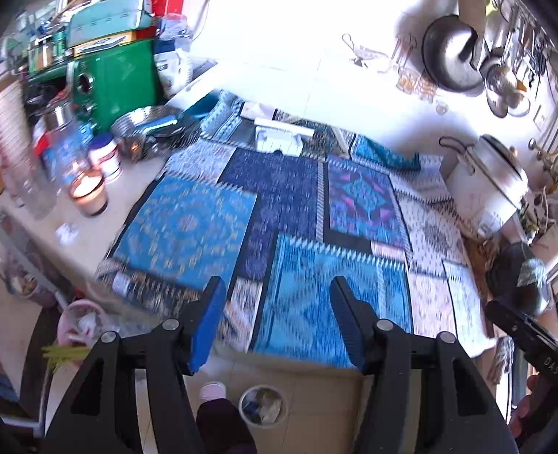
Between the spot at x=285, y=409 and the trash bin at x=263, y=404, how far is it in cm? If it isn't there, say "not visible".
Answer:
Just about 8.4 cm.
So how far away from us is the spot at x=267, y=356 in this picture in cm?
Answer:
I'd estimate 24.6 cm.
Give me the range from the camera to the spot at x=420, y=151. Answer in cm.
Answer:
It's 57.7 cm away.
